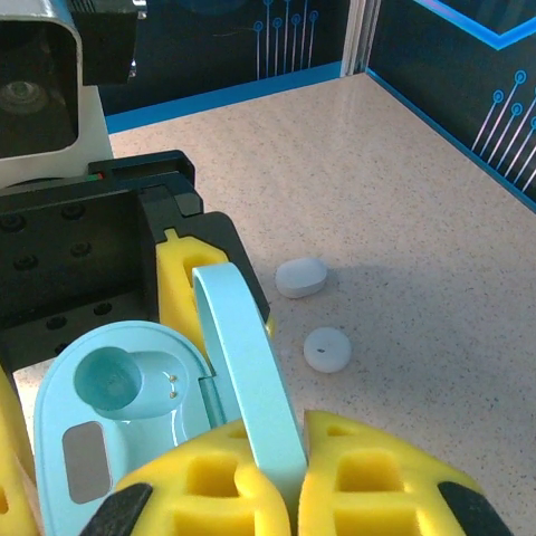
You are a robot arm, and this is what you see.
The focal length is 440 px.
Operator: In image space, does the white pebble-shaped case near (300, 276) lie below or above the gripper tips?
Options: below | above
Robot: above
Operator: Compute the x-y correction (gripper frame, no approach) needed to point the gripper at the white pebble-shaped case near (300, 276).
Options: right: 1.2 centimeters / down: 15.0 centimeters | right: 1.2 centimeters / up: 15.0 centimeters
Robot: right: 1.2 centimeters / down: 15.0 centimeters
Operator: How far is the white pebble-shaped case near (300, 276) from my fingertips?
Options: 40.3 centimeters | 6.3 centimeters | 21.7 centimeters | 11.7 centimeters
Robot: 40.3 centimeters
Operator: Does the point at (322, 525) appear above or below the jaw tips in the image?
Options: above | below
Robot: below
